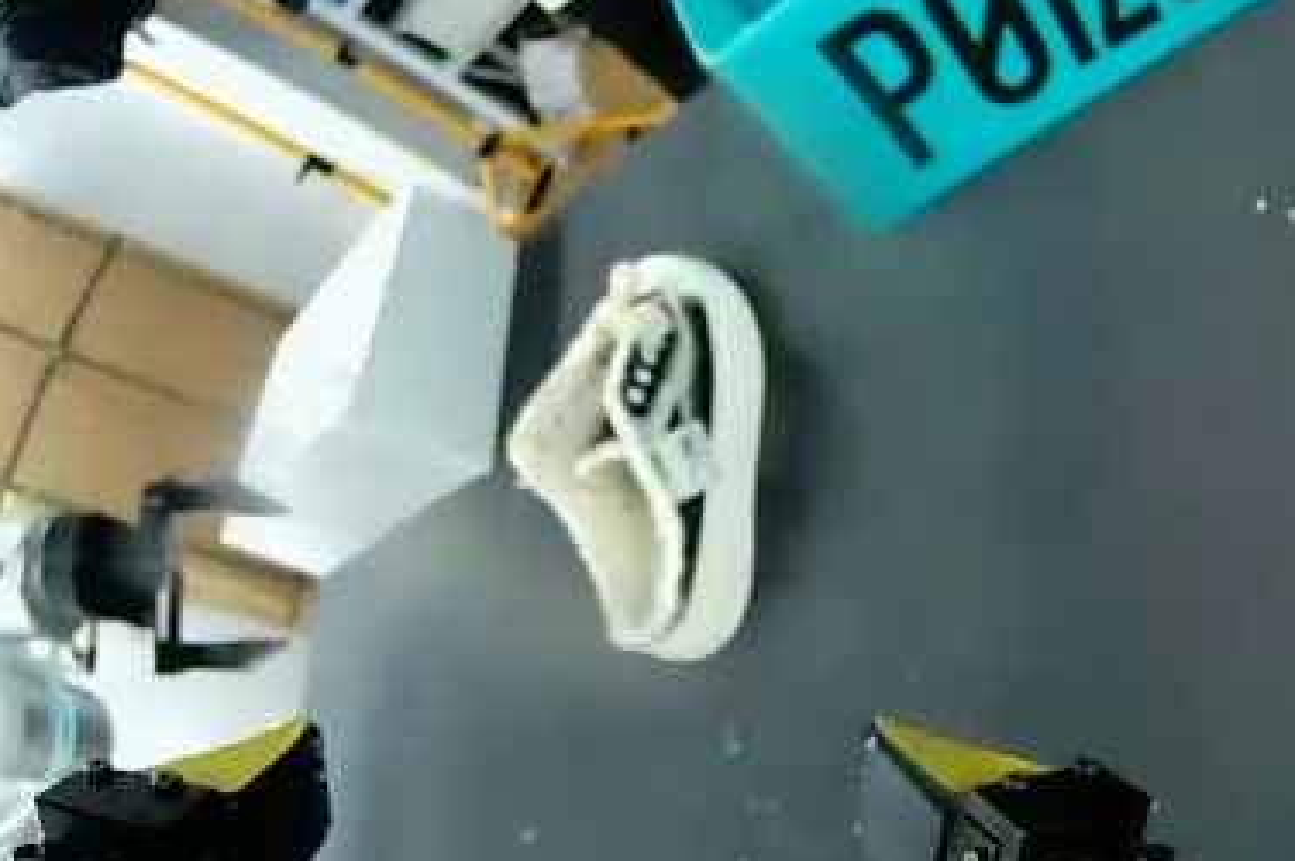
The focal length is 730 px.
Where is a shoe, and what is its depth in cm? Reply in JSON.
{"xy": [638, 439], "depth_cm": 36.3}
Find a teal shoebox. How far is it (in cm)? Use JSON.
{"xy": [907, 5], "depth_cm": 26.7}
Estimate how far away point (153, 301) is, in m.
1.525
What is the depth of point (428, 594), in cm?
64.9
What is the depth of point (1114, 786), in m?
0.068
